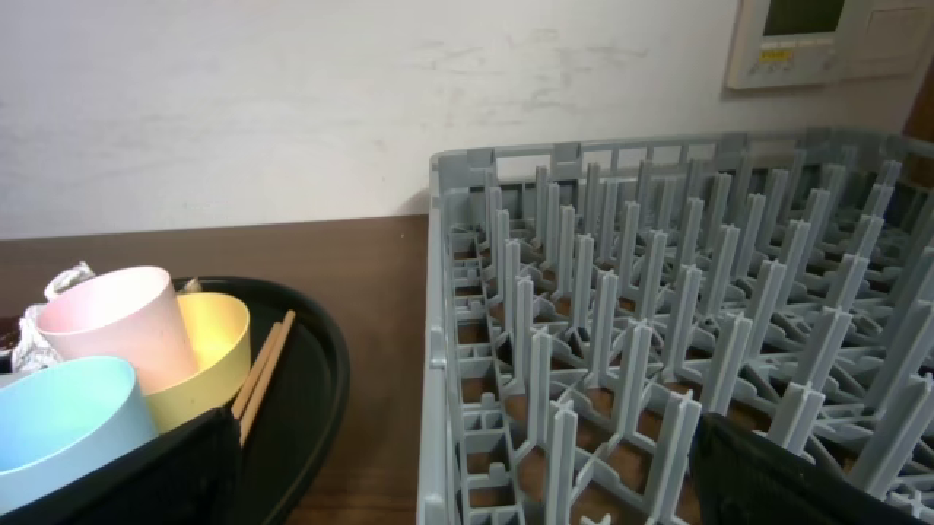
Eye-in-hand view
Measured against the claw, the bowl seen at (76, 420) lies left.
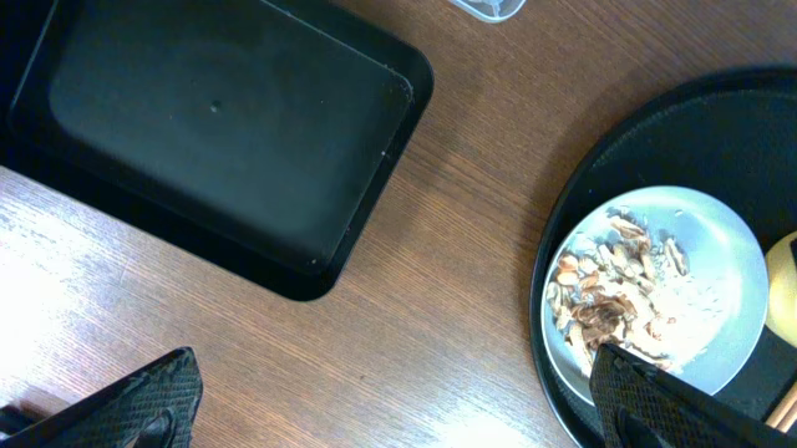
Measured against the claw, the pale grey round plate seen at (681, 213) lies right.
